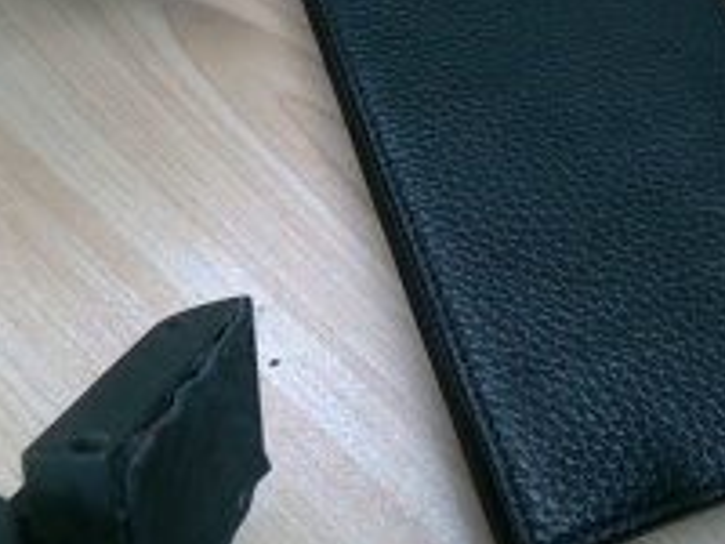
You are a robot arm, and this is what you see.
Query: depth from camera for the spot at pixel column 647, row 400
In centimeters, please. Number only.
Result: 13.5
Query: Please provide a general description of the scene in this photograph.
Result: A flat, dark item with a pebbled, leather-like texture and a stitched border lies on a light surface with a wood-grain pattern. A dark gripper finger with a rough edge extends into the view from the lower left. A tiny dark speck is also visible on the surface near the tip of the finger.
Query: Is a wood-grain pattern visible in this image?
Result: Yes, it is visible.
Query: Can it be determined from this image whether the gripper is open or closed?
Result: No, this cannot be determined with certainty, because only one finger is clearly visible.
Query: Find the distance between the case @ column 607, row 186 and the spot at pixel column 719, row 353. In centimeters, please. Number only.
Result: 4.2
Query: How far off is the case @ column 607, row 186 from whoever took this picture in centimeters? Number only.
Result: 15.8
